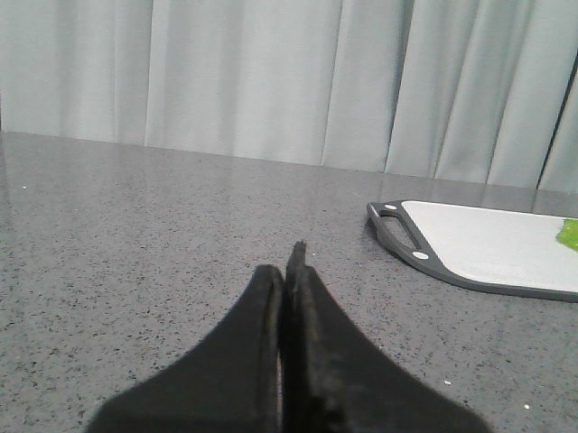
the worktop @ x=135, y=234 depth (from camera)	429 mm.
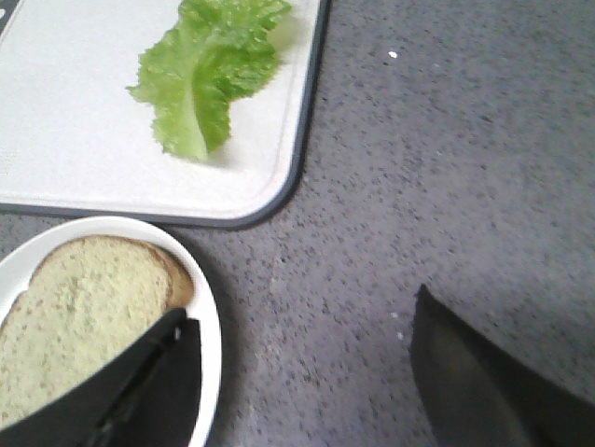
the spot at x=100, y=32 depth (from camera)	397 mm.
